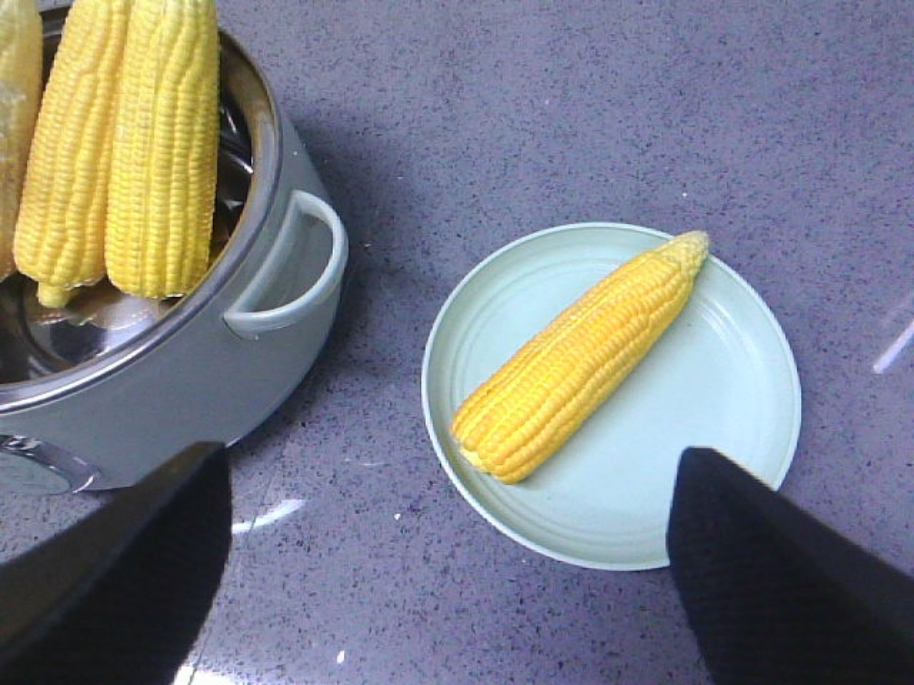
The hand is nearer to either the green plate or the corn @ 521,414, and that one is the corn.
